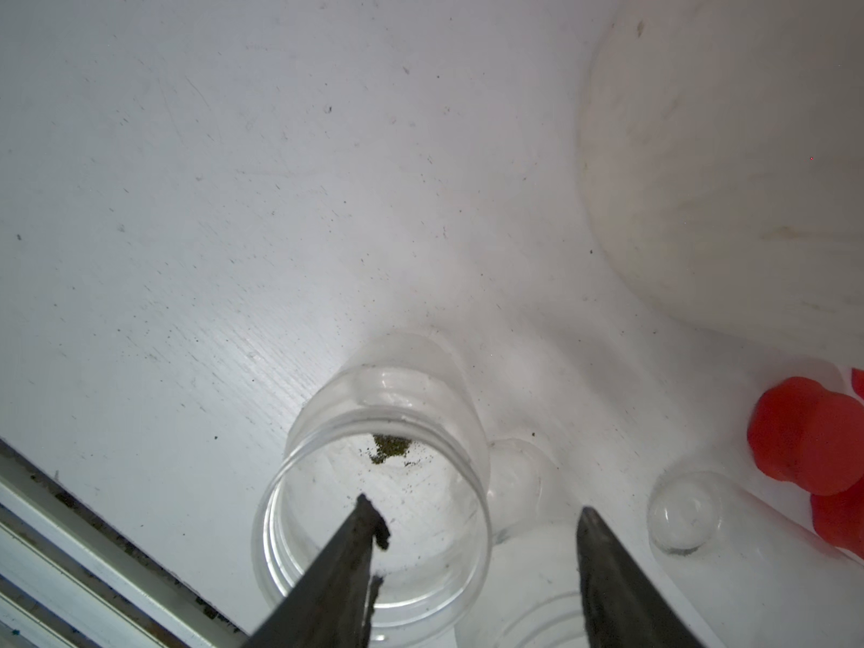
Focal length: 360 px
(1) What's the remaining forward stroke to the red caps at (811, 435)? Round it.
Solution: 12 centimeters
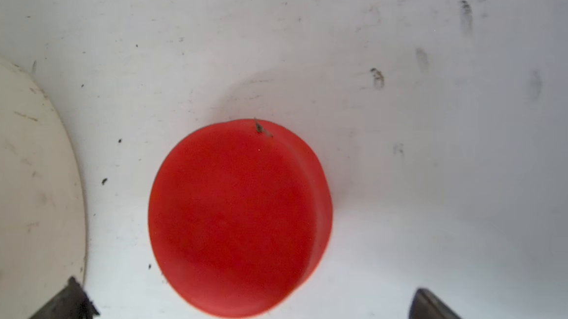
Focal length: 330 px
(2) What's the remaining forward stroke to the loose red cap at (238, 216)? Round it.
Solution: 3 centimeters
